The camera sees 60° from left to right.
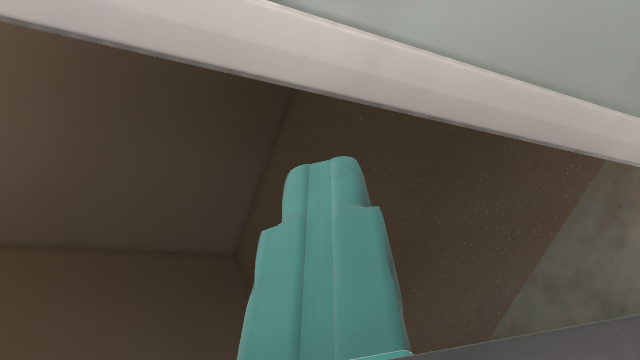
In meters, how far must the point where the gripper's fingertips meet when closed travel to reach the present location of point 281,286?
0.054

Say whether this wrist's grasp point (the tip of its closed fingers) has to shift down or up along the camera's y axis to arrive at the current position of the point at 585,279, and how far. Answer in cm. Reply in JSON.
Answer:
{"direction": "down", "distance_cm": 16.6}

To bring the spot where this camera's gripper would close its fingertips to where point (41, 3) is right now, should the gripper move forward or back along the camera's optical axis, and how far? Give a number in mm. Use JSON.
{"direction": "forward", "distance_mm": 158}

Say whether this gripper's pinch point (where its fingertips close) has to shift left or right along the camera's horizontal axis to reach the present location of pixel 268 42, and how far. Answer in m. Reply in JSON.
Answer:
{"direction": "left", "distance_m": 0.038}

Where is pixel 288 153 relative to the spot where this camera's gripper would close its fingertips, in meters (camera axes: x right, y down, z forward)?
(-0.110, -0.094, 1.731)

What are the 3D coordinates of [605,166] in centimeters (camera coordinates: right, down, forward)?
(48.2, -2.3, 92.8)

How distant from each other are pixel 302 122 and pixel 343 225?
172.3 cm

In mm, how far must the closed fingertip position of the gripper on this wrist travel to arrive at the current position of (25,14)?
252

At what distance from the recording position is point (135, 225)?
6.297ft

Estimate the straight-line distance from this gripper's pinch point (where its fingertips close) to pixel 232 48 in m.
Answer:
0.244

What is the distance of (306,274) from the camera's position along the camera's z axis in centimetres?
10.5

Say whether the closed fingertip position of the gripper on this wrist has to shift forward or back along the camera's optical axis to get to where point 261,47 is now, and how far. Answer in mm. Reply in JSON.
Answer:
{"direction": "forward", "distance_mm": 225}

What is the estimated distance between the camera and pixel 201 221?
6.649 feet

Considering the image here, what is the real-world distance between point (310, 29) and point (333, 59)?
0.102ft

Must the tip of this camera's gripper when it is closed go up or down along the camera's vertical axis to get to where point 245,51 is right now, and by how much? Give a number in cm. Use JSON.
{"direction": "up", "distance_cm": 9.1}

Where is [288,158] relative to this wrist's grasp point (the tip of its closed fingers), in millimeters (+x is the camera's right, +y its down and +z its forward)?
(-110, -77, 1727)

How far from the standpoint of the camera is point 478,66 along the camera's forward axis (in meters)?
0.486

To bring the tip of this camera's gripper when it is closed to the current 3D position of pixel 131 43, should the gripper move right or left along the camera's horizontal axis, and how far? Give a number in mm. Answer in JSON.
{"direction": "left", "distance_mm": 121}

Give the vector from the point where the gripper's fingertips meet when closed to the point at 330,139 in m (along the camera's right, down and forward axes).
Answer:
(0.029, -0.126, 1.515)

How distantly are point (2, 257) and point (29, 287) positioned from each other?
6.20 inches
